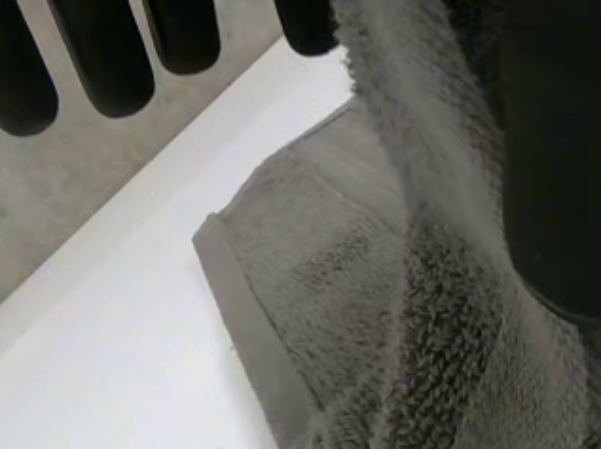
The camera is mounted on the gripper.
1. Using depth, how far is the spot at [72, 307] from the spot at [321, 95] (m)?
0.213
2. Depth reading at the spot at [27, 413] (m)?
0.399
3. Which is closer to where the photo was taken from, the spot at [215, 436] or the spot at [57, 220]?
spot at [215, 436]
4. camera distance: the spot at [192, 309] less than the spot at [321, 95]?
yes
